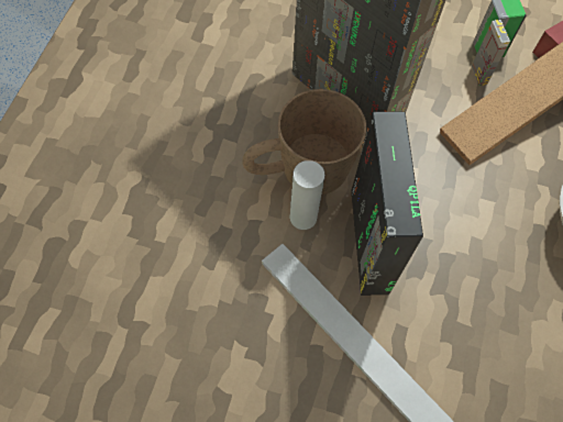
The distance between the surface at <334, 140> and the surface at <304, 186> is 116 mm.
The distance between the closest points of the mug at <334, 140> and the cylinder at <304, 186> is 5 mm.
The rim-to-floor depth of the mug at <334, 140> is 59 mm.
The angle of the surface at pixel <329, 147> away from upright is 90 deg.
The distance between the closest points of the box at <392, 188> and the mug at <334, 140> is 4 mm.
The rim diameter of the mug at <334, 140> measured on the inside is 70 mm.
